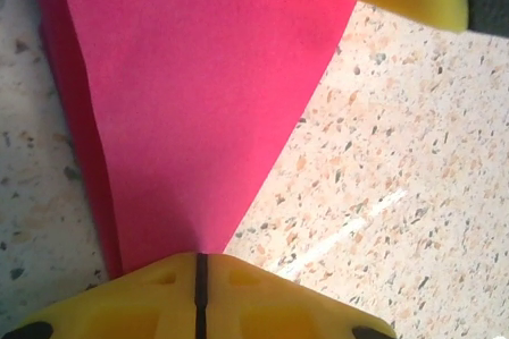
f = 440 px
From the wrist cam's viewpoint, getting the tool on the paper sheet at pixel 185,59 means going up.
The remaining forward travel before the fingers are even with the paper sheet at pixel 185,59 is 0.9 centimeters.
